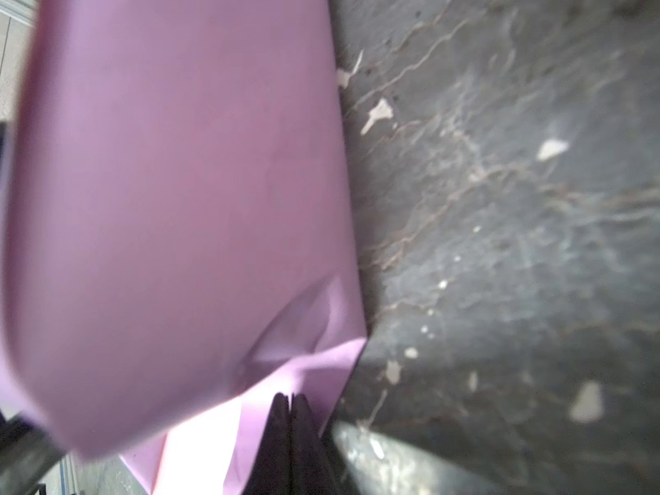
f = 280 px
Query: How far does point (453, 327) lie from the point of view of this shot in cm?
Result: 7.1
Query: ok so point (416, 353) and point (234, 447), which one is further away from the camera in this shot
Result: point (234, 447)
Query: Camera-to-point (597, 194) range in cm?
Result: 5.9
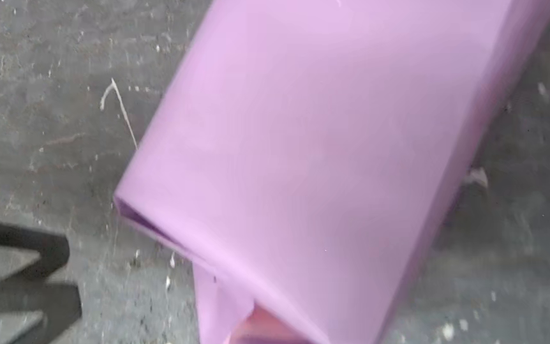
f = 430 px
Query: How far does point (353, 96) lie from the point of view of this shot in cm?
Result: 18.8
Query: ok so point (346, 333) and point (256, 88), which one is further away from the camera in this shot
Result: point (256, 88)
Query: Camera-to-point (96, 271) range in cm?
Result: 29.6
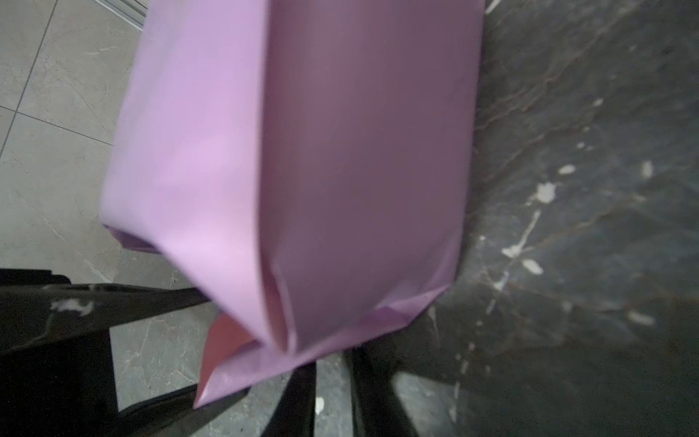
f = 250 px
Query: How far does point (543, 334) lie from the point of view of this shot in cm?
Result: 6.5
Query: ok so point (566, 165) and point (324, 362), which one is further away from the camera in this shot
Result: point (324, 362)
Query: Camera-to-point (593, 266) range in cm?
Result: 6.2
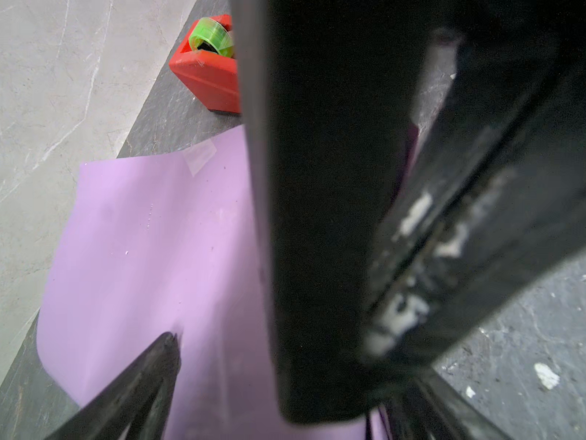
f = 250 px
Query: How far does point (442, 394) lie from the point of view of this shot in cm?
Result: 6.4
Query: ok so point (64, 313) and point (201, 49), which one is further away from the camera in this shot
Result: point (201, 49)
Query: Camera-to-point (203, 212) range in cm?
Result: 11.2
